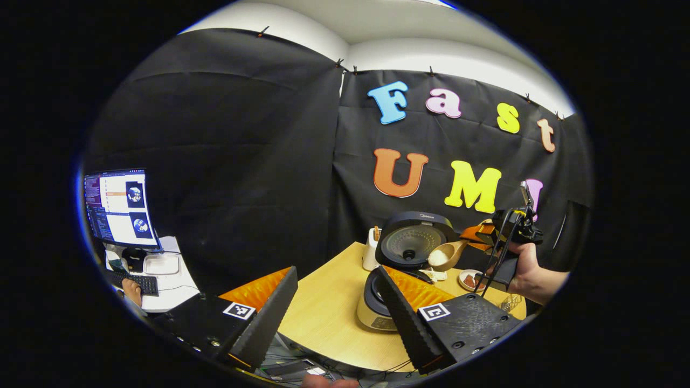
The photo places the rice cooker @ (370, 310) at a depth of 334 millimetres.
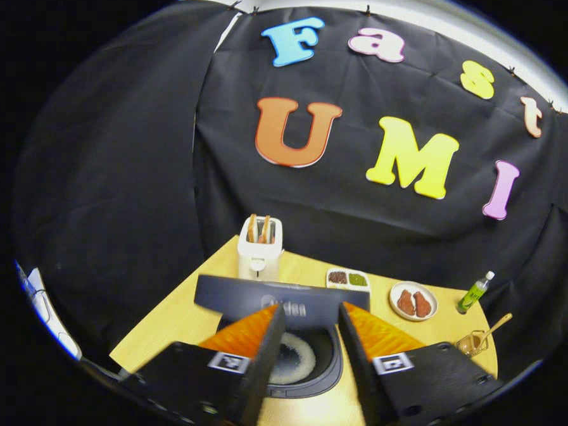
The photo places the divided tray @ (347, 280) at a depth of 600 millimetres.
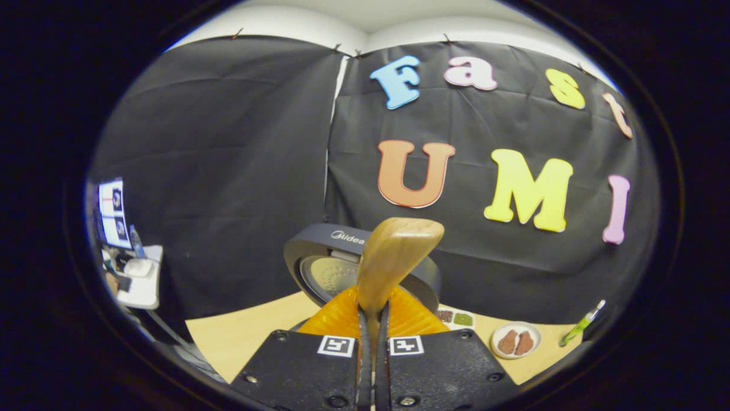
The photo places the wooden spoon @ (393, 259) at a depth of 86 millimetres.
